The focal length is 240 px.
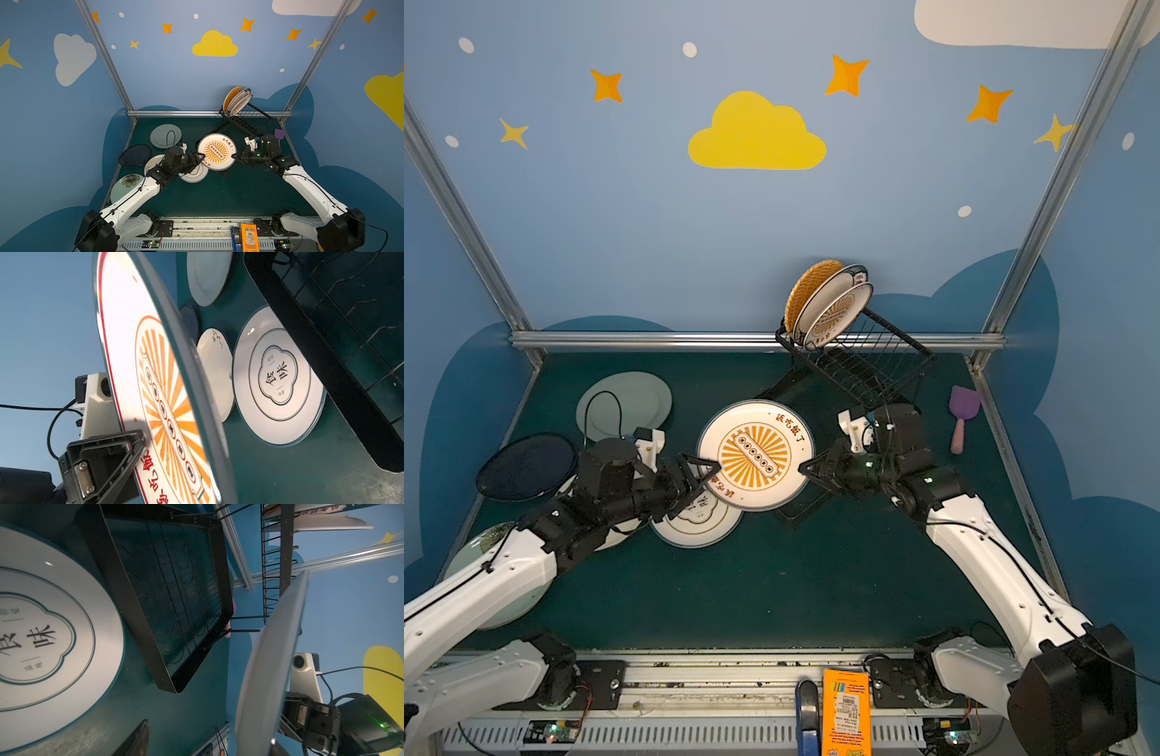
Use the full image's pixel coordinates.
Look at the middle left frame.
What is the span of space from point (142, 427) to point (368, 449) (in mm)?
186

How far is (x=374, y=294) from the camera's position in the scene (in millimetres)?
234

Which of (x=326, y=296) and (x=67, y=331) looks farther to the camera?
(x=67, y=331)

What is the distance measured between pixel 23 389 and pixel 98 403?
0.513 meters

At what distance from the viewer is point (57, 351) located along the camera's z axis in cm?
69.1

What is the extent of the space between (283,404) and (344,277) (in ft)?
0.577

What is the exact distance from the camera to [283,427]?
352mm

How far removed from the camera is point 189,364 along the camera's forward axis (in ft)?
0.227

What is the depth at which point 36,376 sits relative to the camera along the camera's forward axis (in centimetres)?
67.4

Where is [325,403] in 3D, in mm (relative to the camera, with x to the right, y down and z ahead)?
(159, 30, 295)

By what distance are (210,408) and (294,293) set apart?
296 millimetres

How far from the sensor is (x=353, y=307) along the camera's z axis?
254mm

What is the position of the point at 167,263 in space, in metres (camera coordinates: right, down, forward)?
(-0.099, -0.329, 0.780)

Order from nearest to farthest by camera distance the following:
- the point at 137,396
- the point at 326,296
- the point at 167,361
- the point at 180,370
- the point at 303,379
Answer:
the point at 180,370 → the point at 167,361 → the point at 137,396 → the point at 326,296 → the point at 303,379

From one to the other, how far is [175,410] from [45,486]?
22.8cm

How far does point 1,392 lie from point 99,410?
0.528 m

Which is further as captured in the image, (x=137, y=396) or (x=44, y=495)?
(x=44, y=495)

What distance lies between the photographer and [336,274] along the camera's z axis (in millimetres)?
273

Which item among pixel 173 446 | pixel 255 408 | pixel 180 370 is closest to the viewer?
pixel 180 370

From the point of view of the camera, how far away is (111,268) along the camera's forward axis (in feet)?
0.488

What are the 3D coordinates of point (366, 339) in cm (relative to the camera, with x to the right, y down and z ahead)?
(17.4, -3.8, 24.1)

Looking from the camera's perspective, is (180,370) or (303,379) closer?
(180,370)

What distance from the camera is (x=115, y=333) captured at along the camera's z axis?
0.614 ft
